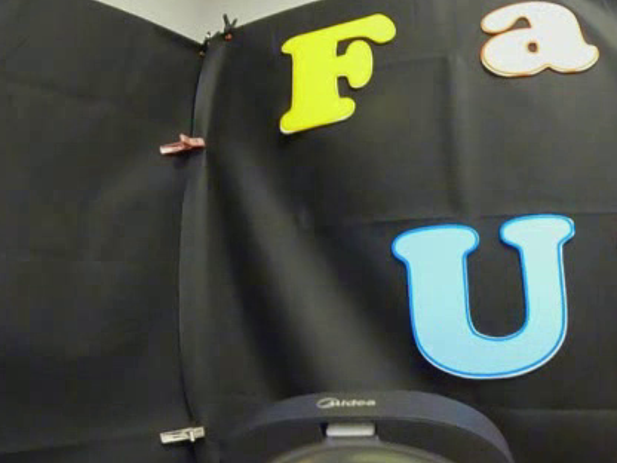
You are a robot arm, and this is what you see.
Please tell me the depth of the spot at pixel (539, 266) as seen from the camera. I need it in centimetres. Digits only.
73.8

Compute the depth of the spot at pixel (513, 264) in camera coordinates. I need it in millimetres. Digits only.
761

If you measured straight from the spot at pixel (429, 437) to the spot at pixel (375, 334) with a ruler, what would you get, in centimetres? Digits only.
61.4

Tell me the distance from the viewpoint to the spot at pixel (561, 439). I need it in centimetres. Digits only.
64.5

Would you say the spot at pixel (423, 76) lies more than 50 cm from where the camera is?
yes

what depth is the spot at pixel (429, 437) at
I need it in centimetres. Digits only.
25.6

